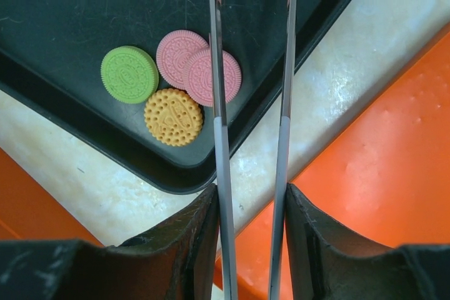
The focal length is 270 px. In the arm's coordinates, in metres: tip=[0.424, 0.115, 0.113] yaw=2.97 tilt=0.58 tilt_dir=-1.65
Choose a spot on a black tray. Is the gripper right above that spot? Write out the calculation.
Black tray: at (57, 34)
Going straight down, the gripper lands at: (261, 144)
Offset right in the picture ≈ -0.165 m
Offset up in the picture ≈ 0.088 m
Picture right, in the arm's axes = (cos(yaw), sin(yaw)) = (cos(2.97), sin(2.97)) = (-0.985, 0.171)
Picture up, in the arm's axes = (-sin(yaw), cos(yaw)) = (-0.171, -0.985)
Move = offset right · picture right + offset up · picture up = -0.165 · (-0.985, 0.171) + 0.088 · (-0.171, -0.985) = (0.147, -0.115) m
Goal = tip + move = (0.424, 0.115) + (0.147, -0.115) = (0.571, 0.000) m
Length of the move = √(0.147² + (-0.115)²) = 0.187 m
Lined up (within 0.02 m)? 0.187 ≥ 0.02, so no
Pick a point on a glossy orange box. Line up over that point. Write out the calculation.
Glossy orange box: at (415, 177)
Going straight down, the gripper lands at: (261, 144)
Offset right in the picture ≈ 0.140 m
Offset up in the picture ≈ -0.028 m
Picture right, in the arm's axes = (cos(yaw), sin(yaw)) = (cos(2.97), sin(2.97)) = (-0.985, 0.171)
Picture up, in the arm's axes = (-sin(yaw), cos(yaw)) = (-0.171, -0.985)
Move = offset right · picture right + offset up · picture up = 0.140 · (-0.985, 0.171) + (-0.028) · (-0.171, -0.985) = (-0.133, 0.052) m
Goal = tip + move = (0.424, 0.115) + (-0.133, 0.052) = (0.291, 0.167) m
Length of the move = √((-0.133)² + 0.052²) = 0.143 m
Lined up already (within 0.02 m)? 0.143 ≥ 0.02, so no
